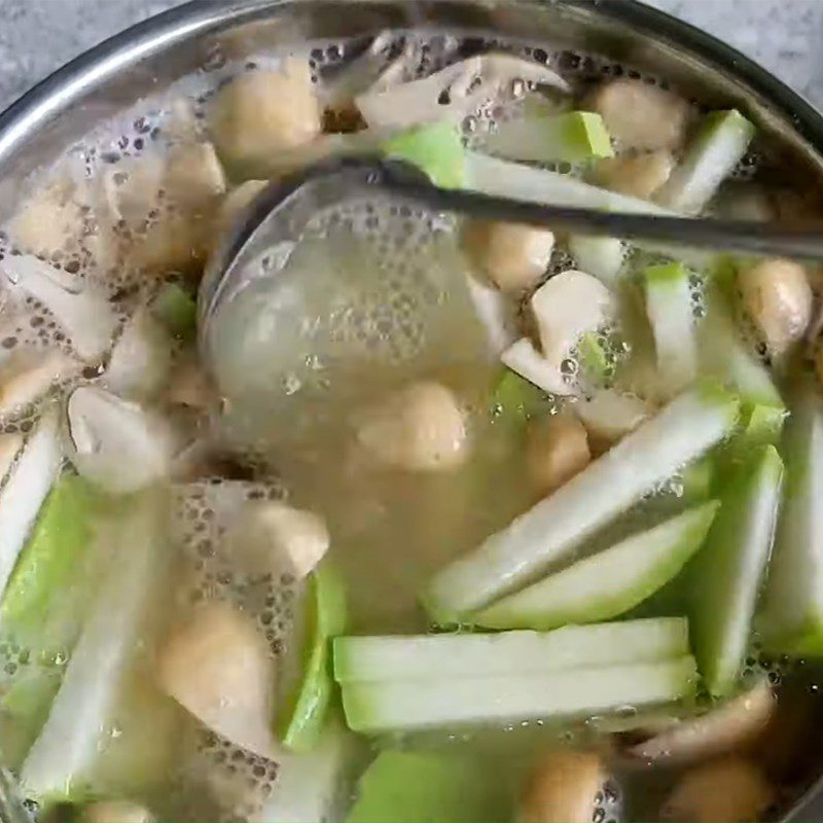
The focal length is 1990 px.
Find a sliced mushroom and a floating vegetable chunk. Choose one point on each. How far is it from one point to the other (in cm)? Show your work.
Sliced mushroom: at (452, 91), depth: about 43.8 cm
Floating vegetable chunk: at (512, 696), depth: about 38.8 cm
Offset in the image plane: about 12.7 cm
Depth offset = 43.8 - 38.8 = 5.0 cm
Total distance = sqrt(offset in the image plane^2 + depth offset^2) = sqrt(12.7^2 + 5.0^2) = 13.6 cm
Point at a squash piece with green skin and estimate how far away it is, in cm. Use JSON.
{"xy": [584, 503], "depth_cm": 40.0}
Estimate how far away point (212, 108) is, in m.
0.45
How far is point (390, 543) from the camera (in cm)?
40.9
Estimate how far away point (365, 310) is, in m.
0.43
